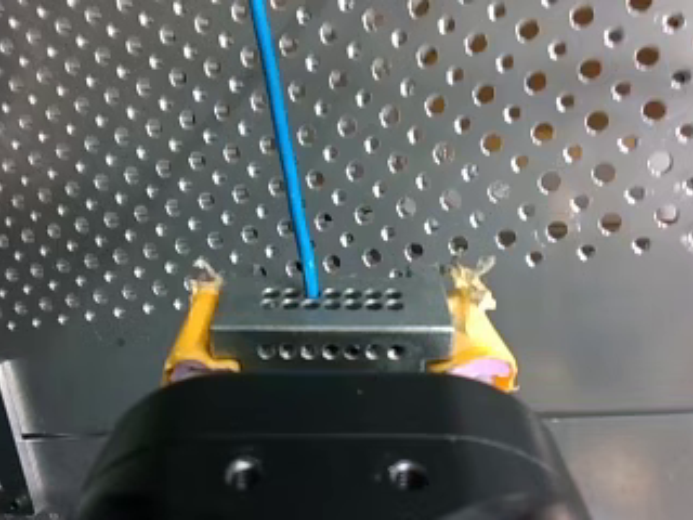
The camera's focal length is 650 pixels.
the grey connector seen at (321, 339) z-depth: 112 mm
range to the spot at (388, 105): 280 mm
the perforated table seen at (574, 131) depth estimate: 258 mm
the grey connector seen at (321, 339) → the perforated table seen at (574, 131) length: 185 mm
